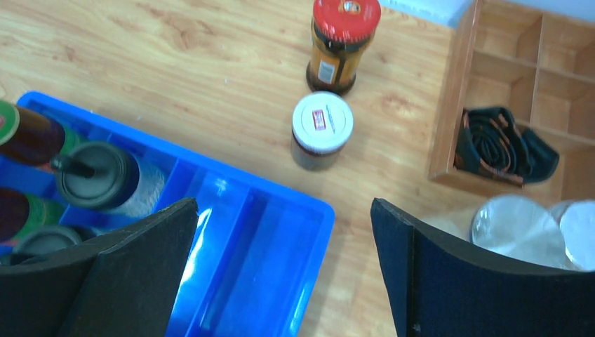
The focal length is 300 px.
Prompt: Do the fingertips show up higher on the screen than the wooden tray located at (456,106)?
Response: no

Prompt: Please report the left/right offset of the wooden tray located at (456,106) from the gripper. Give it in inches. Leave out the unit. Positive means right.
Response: 8.0

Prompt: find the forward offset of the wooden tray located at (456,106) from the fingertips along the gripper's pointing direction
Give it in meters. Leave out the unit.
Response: 0.213

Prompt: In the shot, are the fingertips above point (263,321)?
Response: yes

